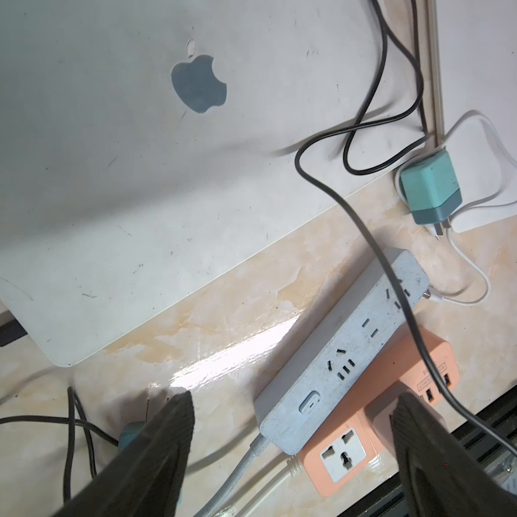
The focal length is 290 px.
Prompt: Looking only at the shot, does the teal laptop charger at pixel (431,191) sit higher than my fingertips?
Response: yes

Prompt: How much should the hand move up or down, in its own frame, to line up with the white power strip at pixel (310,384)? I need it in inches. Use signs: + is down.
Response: 3.8

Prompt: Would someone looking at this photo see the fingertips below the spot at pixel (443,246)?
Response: yes

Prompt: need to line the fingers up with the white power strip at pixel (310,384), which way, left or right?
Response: right

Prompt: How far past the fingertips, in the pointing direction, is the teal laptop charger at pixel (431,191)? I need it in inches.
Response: 6.3

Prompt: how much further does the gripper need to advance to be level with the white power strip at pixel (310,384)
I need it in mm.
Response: 89

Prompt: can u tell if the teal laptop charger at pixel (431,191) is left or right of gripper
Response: right

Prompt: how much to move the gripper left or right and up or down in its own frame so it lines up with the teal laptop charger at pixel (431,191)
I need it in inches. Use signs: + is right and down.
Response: [4.4, -0.9]

